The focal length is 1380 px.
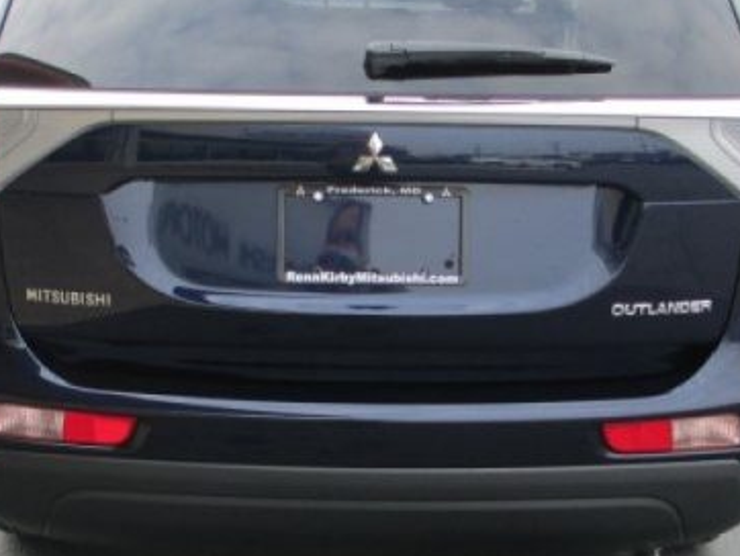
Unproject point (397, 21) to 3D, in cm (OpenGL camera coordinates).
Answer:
(6, 53, -289)

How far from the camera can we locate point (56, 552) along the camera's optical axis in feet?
12.3

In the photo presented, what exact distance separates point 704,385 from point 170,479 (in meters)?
1.10

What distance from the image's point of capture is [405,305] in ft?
8.97

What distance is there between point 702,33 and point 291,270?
1.01 metres

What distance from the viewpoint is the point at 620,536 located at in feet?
9.33

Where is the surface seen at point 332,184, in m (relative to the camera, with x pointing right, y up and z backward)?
(-0.07, 0.18, -2.72)

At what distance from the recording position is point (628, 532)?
2.83 meters

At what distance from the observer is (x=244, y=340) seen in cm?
274

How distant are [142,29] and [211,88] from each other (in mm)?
230

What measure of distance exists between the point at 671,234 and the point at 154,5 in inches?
45.9

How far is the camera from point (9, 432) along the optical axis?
282 cm

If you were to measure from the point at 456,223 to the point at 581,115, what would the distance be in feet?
1.07

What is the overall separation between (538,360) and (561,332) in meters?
0.07

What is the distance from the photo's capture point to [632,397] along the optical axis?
2.81 meters

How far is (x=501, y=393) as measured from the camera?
2.78 m

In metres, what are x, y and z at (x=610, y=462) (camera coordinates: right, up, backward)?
(0.48, -0.37, -2.77)

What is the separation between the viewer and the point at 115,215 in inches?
108
